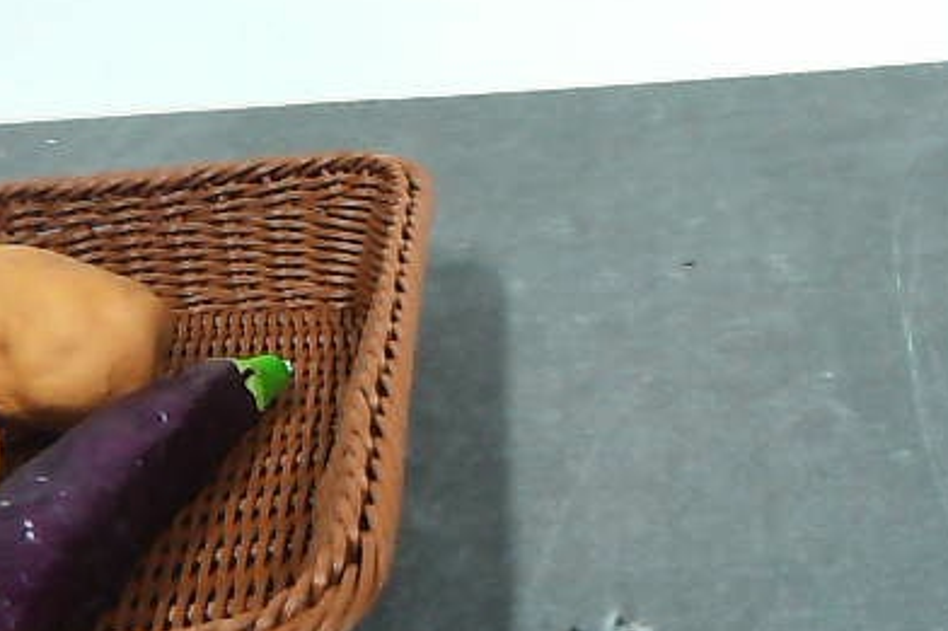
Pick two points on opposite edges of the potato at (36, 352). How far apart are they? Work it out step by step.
Real size ≈ 5.4 cm
Endpoints: (14, 420), (68, 257)
Size in the image = √((68 − 14)² + (420 − 257)²) = 172 px
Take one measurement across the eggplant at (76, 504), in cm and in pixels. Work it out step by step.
Real size ≈ 3.7 cm
Endpoints: (28, 464), (139, 557)
Size in the image = √((139 − 28)² + (557 − 464)²) = 145 px
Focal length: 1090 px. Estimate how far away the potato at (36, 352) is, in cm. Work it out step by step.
Depth = focal length × real size / size in the image = 1090 × 5.4 / 172 = 34.2 cm
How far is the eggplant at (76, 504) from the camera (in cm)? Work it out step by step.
Depth = focal length × real size / size in the image = 1090 × 3.7 / 145 = 27.8 cm
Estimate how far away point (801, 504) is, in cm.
34.6
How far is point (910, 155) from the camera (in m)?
0.594
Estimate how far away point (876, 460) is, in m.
0.364
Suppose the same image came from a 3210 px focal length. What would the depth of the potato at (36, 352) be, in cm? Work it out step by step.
Depth = focal length × real size / size in the image = 3210 × 5.4 / 172 = 100.8 cm
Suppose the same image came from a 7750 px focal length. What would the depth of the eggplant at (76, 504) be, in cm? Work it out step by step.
Depth = focal length × real size / size in the image = 7750 × 3.7 / 145 = 197.8 cm
